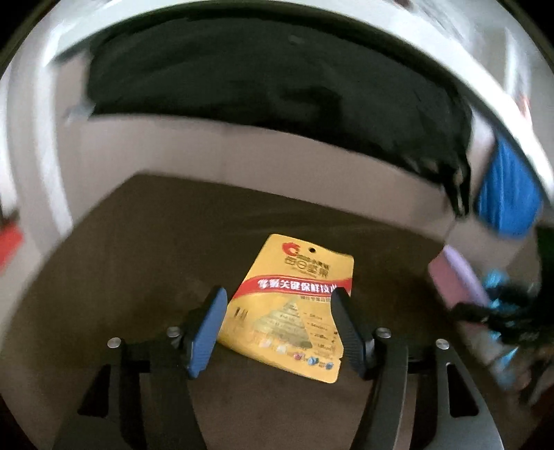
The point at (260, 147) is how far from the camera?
It's roughly 28.2 cm from the lens.
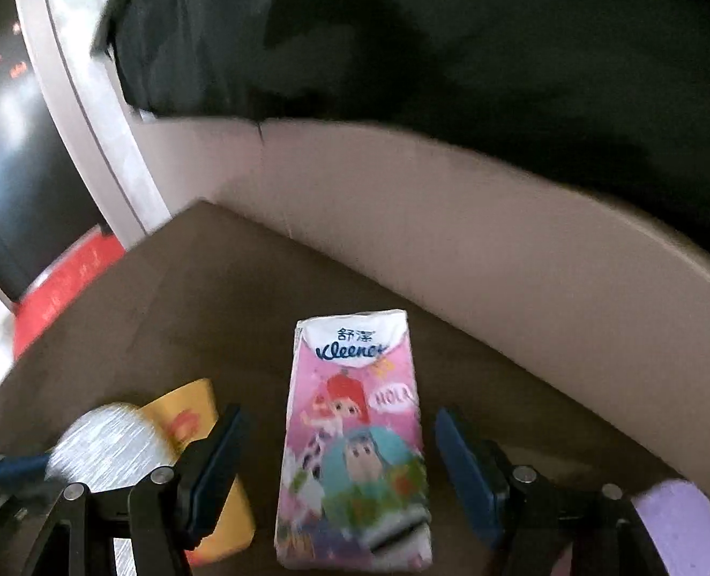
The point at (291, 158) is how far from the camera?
It's roughly 19.1 cm from the lens.
